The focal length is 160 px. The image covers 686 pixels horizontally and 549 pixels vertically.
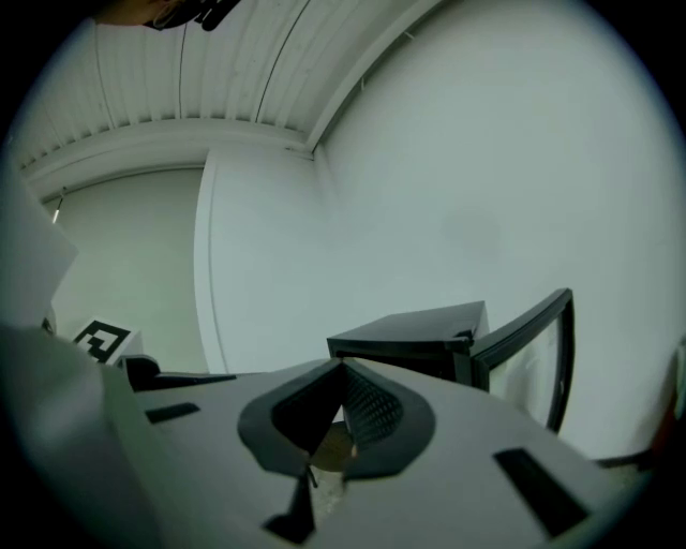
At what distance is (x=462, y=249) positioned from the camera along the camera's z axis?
622 millimetres

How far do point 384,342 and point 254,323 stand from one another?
0.854 m

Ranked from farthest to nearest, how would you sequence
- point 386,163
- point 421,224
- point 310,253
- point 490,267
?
point 310,253, point 386,163, point 421,224, point 490,267

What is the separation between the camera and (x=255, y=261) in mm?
971

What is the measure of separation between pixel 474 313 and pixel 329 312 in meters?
0.948

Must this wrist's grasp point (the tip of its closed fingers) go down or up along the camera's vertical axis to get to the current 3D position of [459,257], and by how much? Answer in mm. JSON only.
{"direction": "up", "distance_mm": 131}

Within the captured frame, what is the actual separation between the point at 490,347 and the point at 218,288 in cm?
113.9

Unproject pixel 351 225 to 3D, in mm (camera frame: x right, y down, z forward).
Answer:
(42, -367, 1166)

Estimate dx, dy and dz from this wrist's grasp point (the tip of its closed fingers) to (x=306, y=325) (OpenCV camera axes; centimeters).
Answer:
(-25.5, 28.0, 93.0)

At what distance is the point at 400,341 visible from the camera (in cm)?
28.5

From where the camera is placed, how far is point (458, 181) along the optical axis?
1.934ft

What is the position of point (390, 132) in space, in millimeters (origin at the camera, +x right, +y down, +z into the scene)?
(289, -913, 818)

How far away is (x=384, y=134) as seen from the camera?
0.855m

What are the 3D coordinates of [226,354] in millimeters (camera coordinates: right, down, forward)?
(-670, 447, 744)

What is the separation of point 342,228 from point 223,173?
1.054 metres

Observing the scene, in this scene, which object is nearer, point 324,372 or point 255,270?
point 324,372

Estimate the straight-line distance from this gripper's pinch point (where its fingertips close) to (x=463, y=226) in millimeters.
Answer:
774

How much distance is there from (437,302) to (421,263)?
214 millimetres

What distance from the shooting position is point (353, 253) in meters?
1.166

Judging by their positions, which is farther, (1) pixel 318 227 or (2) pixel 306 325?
(1) pixel 318 227

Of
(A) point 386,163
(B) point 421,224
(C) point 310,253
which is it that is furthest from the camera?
(C) point 310,253

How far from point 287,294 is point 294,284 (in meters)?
0.080

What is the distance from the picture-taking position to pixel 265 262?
1.003m

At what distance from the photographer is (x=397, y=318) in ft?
1.765

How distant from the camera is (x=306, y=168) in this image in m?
1.395

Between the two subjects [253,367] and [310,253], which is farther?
[310,253]

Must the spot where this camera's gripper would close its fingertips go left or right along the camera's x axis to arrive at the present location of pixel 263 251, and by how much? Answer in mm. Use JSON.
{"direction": "left", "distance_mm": 543}
